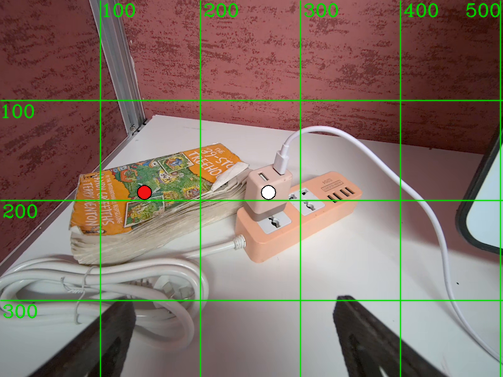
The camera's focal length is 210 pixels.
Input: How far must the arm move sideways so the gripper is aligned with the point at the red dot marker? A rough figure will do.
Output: 4 inches left
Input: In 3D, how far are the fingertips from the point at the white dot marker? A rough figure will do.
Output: 5 inches
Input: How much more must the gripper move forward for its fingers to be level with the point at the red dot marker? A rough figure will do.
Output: 6 inches
